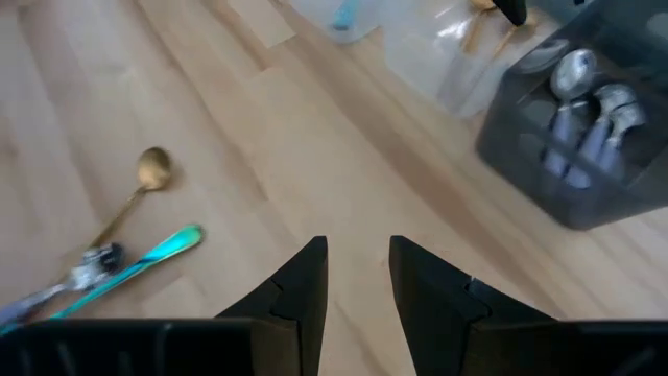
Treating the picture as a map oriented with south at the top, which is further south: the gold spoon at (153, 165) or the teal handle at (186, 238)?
The gold spoon

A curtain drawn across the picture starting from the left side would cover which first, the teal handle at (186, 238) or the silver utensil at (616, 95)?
The teal handle

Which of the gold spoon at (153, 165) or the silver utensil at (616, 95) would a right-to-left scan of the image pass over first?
The silver utensil

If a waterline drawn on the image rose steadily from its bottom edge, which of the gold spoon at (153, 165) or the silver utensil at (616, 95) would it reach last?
The silver utensil

